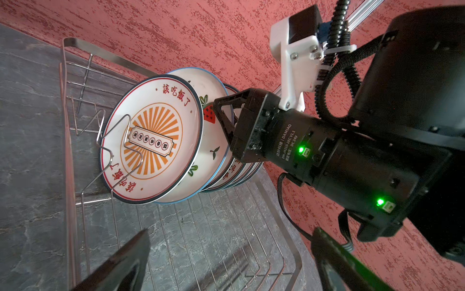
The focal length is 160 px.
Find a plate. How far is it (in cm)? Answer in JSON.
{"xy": [162, 105], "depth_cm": 25.5}
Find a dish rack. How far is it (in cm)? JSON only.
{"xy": [218, 247], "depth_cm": 32.6}
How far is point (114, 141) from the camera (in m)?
0.260
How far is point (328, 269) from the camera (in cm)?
8.1
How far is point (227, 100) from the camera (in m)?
0.208
